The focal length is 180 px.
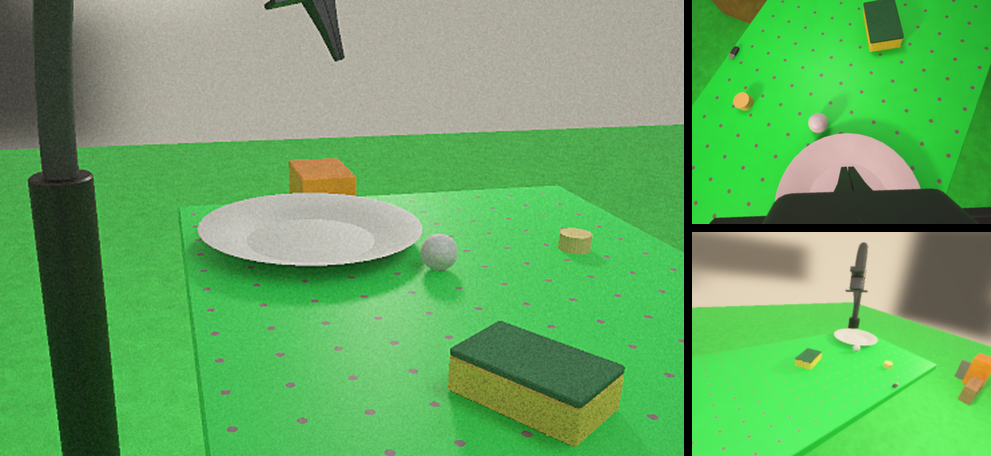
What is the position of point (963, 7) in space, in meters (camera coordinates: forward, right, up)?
(0.428, 0.285, 0.243)

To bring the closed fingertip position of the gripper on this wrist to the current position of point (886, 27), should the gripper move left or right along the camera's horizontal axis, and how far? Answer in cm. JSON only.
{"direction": "right", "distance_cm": 9.1}

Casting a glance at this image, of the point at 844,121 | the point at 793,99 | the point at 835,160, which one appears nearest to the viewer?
the point at 835,160

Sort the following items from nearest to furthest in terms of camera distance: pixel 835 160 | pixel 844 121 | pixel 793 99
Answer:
pixel 835 160, pixel 844 121, pixel 793 99

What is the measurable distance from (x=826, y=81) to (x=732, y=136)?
0.783 ft

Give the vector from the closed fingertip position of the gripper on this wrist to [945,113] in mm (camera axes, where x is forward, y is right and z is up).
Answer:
(220, 203, 41)

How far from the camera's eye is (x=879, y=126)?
37.2 cm

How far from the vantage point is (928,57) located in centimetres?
40.2

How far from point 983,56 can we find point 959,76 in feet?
0.230

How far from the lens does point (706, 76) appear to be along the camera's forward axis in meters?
1.467

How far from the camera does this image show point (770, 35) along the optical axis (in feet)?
1.522

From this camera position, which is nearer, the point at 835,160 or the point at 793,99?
the point at 835,160

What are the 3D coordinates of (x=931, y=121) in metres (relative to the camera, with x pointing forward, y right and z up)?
(0.363, 0.179, -0.018)

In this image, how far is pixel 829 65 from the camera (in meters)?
0.422

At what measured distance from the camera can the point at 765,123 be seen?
0.399 meters

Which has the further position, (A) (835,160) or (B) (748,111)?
(B) (748,111)

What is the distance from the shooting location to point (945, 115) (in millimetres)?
364

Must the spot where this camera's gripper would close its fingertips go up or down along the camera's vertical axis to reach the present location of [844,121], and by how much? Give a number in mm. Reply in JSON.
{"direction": "up", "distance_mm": 25}

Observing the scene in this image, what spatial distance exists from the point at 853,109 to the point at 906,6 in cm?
29.0

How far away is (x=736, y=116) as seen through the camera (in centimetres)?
41.1

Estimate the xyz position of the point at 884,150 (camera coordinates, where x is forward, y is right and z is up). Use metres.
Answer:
(0.338, 0.079, -0.070)

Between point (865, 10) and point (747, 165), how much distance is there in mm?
420

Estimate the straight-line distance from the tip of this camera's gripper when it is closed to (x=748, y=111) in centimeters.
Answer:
34.5

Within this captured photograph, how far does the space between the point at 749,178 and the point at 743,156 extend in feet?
0.152

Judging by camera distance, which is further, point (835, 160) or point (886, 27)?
point (886, 27)

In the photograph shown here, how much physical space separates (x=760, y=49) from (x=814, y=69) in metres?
0.154

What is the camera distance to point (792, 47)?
1.467 feet
